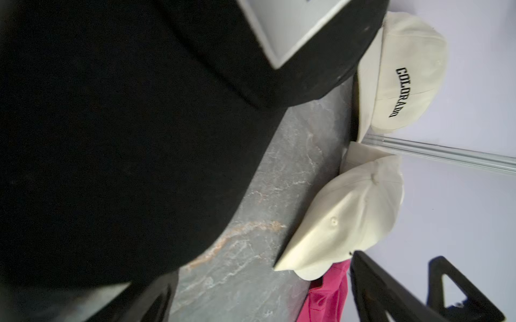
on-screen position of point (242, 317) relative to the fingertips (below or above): below
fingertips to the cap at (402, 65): 35.7 cm
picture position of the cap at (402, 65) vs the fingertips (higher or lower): higher
